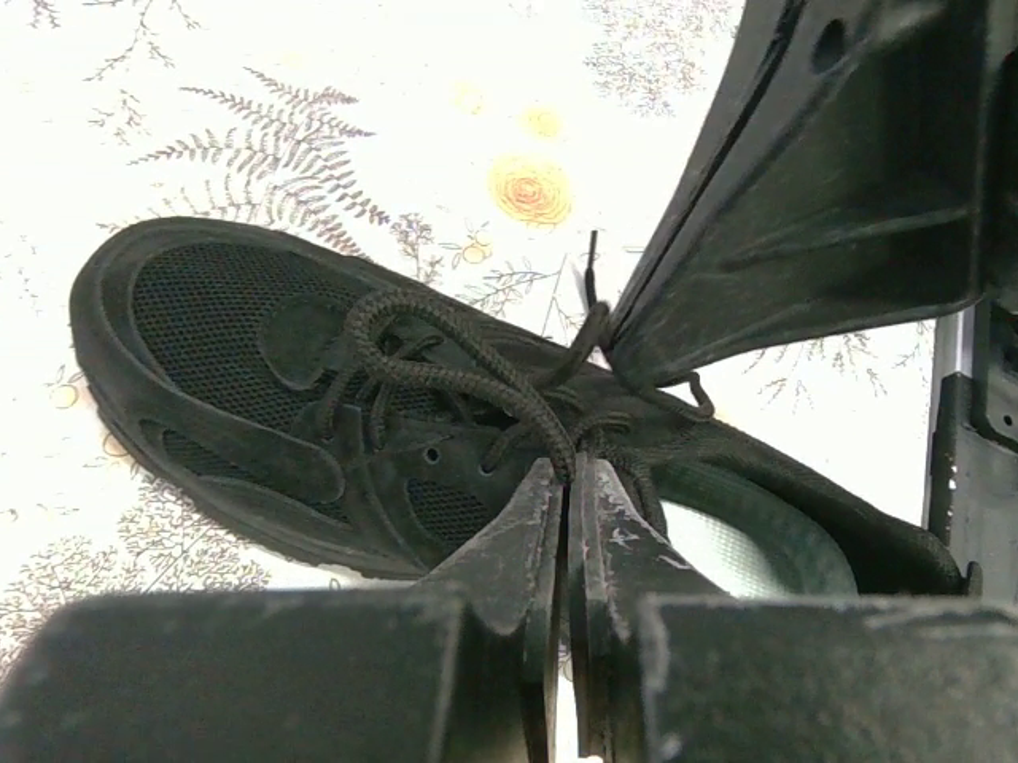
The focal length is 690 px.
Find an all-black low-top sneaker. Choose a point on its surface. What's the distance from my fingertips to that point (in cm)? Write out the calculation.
Where the fingertips would meet: pixel (575, 475), depth ~ 14.9 cm
All-black low-top sneaker: pixel (345, 409), depth ~ 18.2 cm
Ahead = object depth - fingertip depth = 18.2 - 14.9 = 3.3 cm
Right of the fingertips ~ -6.2 cm
Down from the fingertips ~ -1.3 cm
Distance = sqrt(ahead**2 + right**2 + down**2) = sqrt(3.3**2 + (-6.2)**2 + (-1.3)**2) = 7.1 cm
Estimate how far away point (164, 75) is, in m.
0.281
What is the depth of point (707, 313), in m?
0.150
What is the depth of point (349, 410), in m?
0.182
